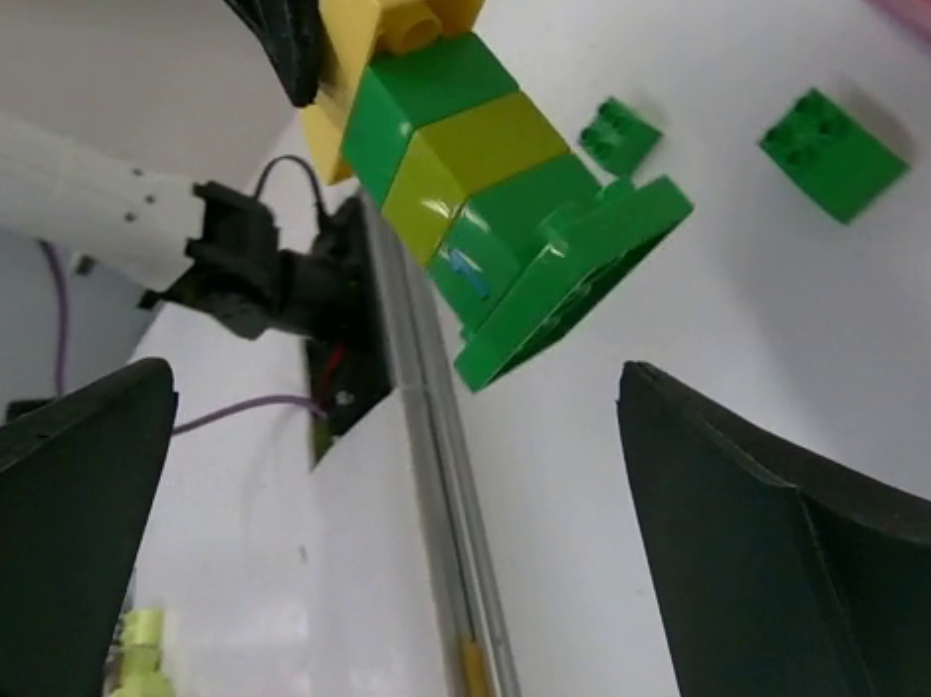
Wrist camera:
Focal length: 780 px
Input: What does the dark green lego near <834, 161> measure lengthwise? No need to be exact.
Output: ~48 mm.
